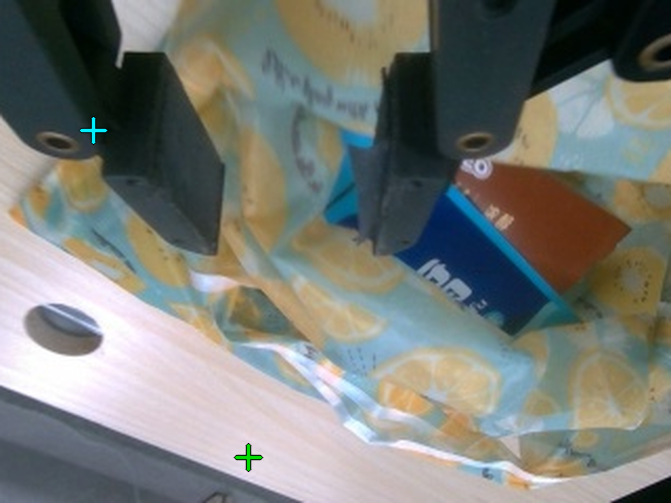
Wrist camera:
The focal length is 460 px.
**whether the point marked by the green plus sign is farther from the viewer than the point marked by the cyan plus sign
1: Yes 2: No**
1

